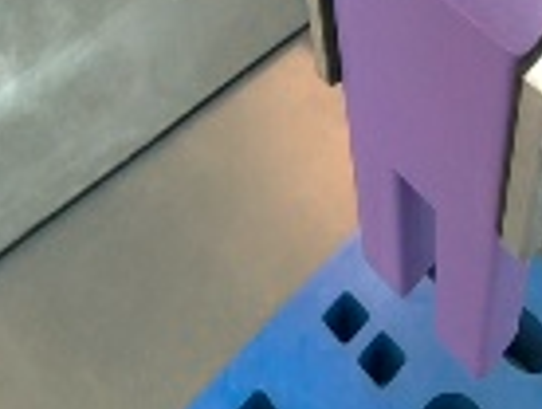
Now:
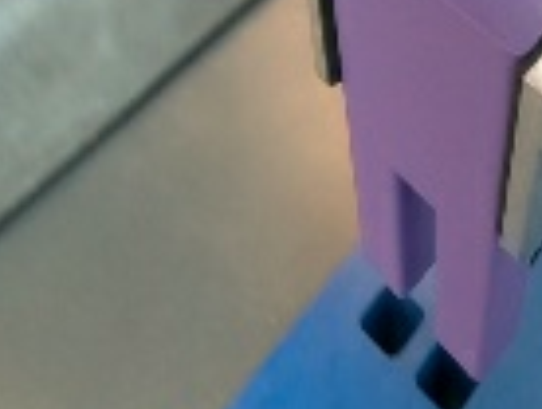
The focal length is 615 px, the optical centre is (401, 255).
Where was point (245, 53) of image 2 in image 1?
[249, 104]
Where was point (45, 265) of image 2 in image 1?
[85, 254]
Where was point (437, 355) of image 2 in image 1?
[376, 345]
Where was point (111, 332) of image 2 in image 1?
[136, 309]
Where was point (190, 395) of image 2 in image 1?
[194, 361]
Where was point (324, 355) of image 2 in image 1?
[296, 337]
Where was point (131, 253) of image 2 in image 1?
[153, 252]
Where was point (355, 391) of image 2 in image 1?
[316, 363]
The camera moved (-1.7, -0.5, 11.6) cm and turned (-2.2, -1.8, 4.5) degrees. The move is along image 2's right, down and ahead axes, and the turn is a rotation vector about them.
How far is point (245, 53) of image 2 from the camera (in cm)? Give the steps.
In image 1: (249, 104)
Lens distortion: small, but non-square pixels can throw off triangulation
Estimated depth ≈ 42.9 cm
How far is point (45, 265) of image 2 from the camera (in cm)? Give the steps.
In image 1: (85, 254)
Lens distortion: small
Corrected for the turn = (85, 254) rotated by (2.2, 1.8, -4.5) degrees = (109, 254)
Disparity in x = 109 - 45 = 64 px
Pixels from centre = 109 - 401 = -292 px
Depth = (focal length * move right - pixels from centre * move ahead) / disparity = (615 * (-1.7) - (-292) * 11.6) / 64 = (-1045.5 - (-3387.2)) / 64 = 2341.7 / 64 = 36.6 cm
